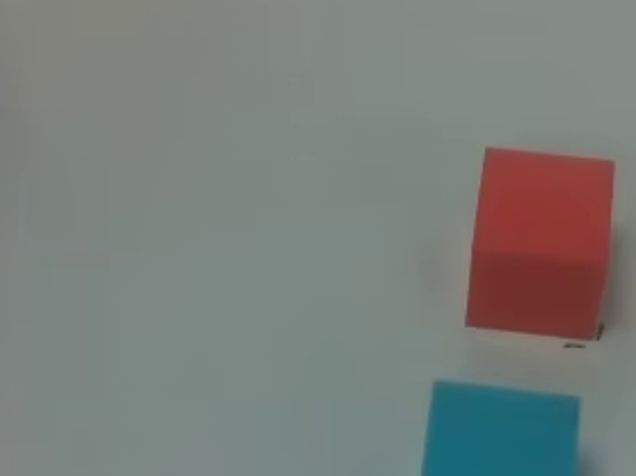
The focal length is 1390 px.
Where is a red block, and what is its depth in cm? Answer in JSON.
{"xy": [543, 227], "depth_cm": 41.3}
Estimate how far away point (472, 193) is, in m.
0.48
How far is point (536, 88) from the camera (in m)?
0.51
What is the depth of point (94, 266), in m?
0.45
